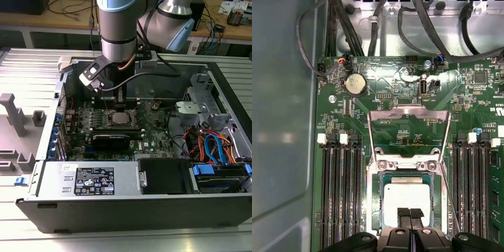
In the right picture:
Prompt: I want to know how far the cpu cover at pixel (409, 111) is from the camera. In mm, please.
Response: Approximately 146 mm.

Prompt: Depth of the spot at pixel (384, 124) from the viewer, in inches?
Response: Estimated at 8.0 in.

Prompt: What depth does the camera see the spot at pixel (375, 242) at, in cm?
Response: Looks like 9.4 cm.

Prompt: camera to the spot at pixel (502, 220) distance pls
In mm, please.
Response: The depth is 157 mm.

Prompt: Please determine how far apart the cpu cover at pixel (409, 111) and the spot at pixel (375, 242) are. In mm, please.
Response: They're about 86 mm apart.

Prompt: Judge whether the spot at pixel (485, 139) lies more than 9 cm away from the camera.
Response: yes

